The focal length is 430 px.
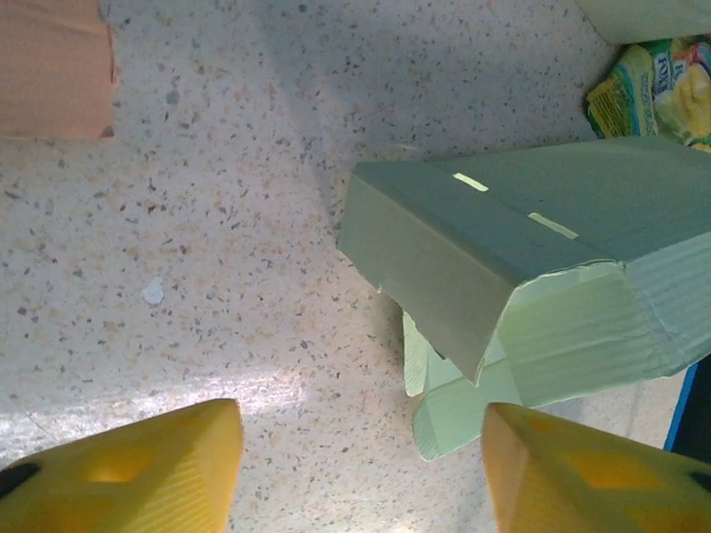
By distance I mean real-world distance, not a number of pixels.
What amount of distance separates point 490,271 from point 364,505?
20.4 centimetres

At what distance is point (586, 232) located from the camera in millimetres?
147

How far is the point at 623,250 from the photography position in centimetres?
13.8

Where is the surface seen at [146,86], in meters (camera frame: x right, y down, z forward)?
(-0.071, -0.061, 0.145)

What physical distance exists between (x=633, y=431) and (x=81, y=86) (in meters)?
0.604

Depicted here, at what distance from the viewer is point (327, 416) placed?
0.225 m

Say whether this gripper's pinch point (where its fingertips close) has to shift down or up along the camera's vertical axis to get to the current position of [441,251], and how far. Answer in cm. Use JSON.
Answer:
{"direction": "up", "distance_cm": 3.9}

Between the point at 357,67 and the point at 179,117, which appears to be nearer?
the point at 179,117

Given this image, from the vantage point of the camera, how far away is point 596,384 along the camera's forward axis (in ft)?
0.489

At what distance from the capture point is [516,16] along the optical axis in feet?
0.768

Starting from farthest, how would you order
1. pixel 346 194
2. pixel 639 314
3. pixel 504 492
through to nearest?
pixel 346 194 > pixel 639 314 > pixel 504 492

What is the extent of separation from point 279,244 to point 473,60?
14.1cm

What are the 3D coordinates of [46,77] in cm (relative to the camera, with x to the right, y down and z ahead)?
(-9.3, -5.7, 12.9)

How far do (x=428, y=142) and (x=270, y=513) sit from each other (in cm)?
20.6

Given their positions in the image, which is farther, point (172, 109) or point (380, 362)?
point (380, 362)

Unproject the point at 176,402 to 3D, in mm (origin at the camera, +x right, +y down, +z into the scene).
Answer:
(-74, 56, 177)

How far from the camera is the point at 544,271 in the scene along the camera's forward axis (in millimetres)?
117

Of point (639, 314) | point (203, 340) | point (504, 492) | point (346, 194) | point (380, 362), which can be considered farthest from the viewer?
point (380, 362)

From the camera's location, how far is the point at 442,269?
137mm

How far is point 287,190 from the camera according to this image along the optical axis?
183 mm

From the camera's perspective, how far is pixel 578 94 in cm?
28.3

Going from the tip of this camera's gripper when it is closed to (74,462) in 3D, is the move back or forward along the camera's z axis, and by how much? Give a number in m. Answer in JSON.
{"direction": "back", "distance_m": 0.029}

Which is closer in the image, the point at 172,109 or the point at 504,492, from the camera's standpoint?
the point at 504,492

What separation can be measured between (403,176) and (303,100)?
52 millimetres

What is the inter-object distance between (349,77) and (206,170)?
75 mm

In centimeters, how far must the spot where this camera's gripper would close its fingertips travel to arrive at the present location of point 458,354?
5.9

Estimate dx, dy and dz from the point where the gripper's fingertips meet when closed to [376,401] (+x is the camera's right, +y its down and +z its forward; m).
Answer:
(0.010, 0.042, 0.150)
